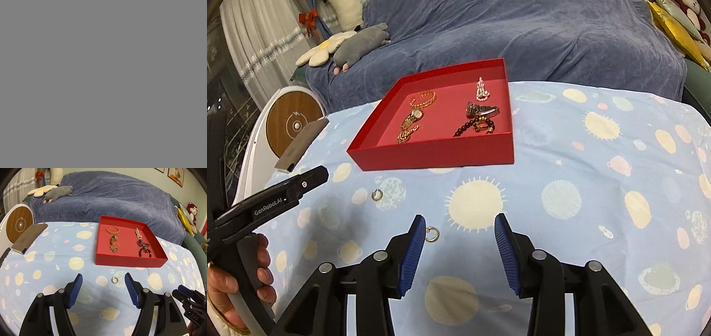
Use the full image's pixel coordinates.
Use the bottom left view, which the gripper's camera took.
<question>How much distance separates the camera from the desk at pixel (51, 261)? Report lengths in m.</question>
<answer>0.212 meters</answer>
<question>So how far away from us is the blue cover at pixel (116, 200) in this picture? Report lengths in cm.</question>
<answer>78.4 centimeters</answer>
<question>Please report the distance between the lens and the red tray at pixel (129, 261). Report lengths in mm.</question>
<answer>211 millimeters</answer>
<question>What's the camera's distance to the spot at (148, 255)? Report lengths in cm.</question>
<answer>27.8 centimeters</answer>
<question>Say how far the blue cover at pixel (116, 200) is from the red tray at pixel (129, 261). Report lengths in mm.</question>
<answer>878 millimeters</answer>
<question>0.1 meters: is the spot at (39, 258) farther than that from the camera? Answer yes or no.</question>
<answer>yes</answer>
